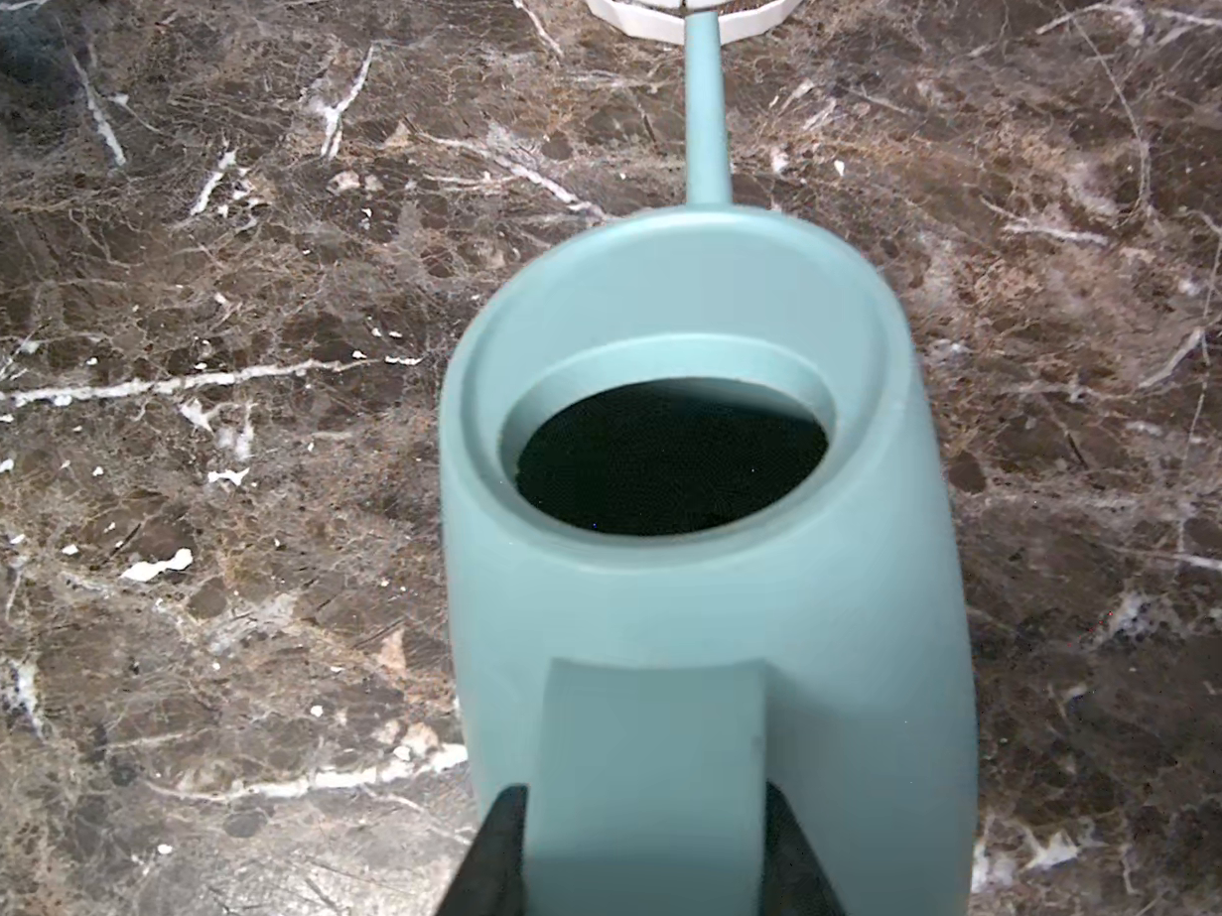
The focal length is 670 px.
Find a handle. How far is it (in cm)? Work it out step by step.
Pixel: (648, 770)
Endpoints: (527, 829), (764, 833)
Span in the image = √((764 - 527)² + (833 - 829)²) = 237 px
Physical span ≈ 2.5 cm
Depth = focal length · physical span / span in the image = 670 · 2.5 / 237 = 7.1 cm
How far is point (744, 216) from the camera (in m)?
0.097
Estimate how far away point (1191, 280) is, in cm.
31.4
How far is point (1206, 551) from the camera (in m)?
0.278
